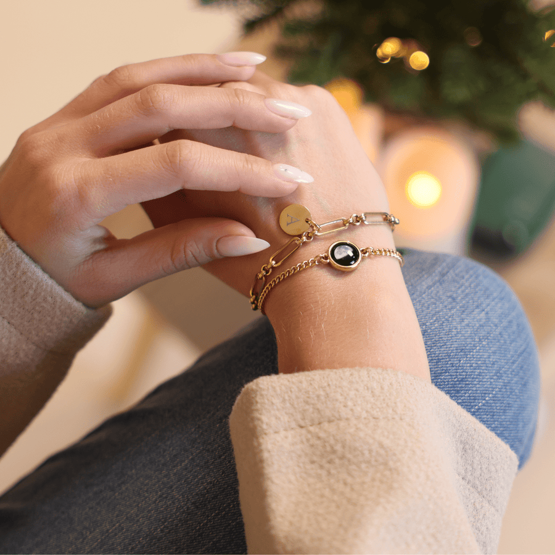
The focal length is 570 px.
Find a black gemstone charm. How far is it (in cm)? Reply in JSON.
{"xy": [344, 256], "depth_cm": 20.1}
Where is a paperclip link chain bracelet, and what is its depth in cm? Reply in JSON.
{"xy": [309, 238], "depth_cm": 20.5}
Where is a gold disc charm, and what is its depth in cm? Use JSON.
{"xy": [295, 219], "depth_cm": 20.7}
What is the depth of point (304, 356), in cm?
18.9
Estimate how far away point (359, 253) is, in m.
0.201
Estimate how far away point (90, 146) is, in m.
0.196
